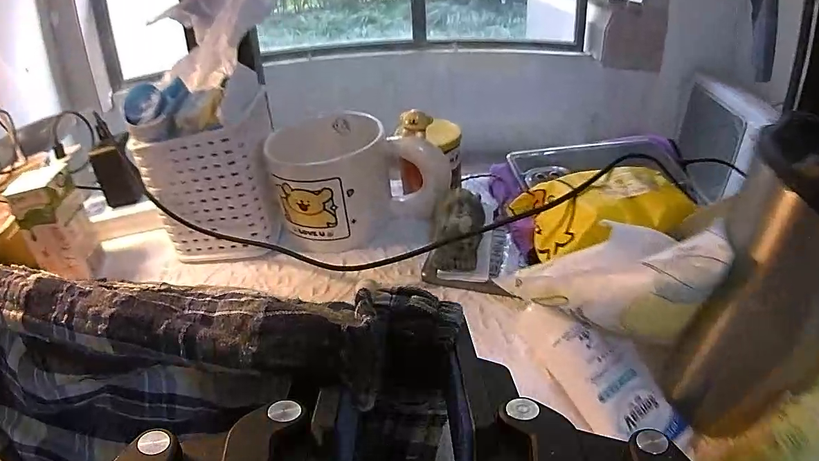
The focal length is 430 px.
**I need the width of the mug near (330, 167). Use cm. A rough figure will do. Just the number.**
13

